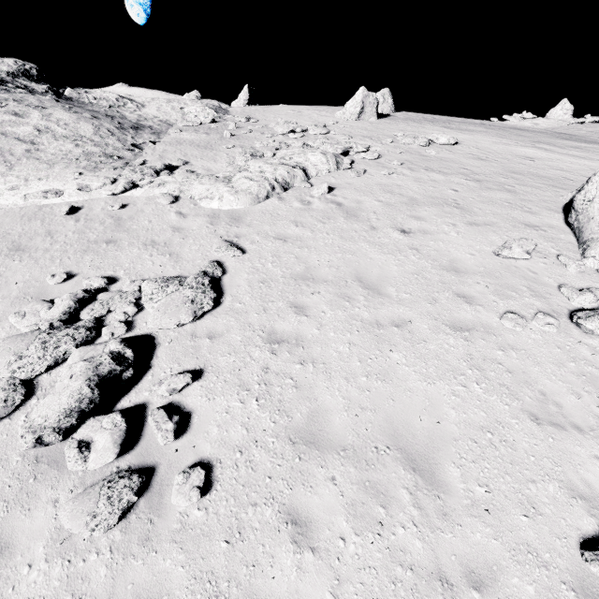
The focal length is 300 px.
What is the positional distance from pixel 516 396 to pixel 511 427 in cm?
68

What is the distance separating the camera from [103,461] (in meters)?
4.76

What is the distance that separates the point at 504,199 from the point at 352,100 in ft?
58.8

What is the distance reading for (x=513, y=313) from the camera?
7047 mm

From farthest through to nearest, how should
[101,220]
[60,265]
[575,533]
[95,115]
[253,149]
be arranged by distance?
[95,115]
[253,149]
[101,220]
[60,265]
[575,533]

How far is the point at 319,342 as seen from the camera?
6555 mm

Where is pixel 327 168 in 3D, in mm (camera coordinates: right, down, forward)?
(1304, -6212, 14148)

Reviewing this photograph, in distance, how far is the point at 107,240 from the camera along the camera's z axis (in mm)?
9812

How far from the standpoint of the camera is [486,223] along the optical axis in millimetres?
10211

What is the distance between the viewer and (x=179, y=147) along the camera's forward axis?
59.0 ft

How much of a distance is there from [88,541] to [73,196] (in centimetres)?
1274

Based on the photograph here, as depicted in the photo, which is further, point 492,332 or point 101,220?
point 101,220

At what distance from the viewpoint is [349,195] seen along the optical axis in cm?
1224

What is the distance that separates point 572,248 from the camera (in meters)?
8.95

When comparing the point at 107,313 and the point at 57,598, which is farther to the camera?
the point at 107,313

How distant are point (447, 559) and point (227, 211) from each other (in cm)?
1094

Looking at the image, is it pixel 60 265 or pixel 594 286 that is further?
pixel 60 265

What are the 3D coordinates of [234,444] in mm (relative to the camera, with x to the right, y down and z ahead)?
(-1099, 2442, 5059)

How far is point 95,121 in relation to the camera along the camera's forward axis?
1777 centimetres

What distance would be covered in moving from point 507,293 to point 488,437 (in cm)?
410

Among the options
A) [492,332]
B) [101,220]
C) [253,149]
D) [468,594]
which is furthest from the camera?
[253,149]

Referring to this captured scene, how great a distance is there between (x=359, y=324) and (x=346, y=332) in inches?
16.2

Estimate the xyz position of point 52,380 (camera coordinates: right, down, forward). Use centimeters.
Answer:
(-494, 162, 600)
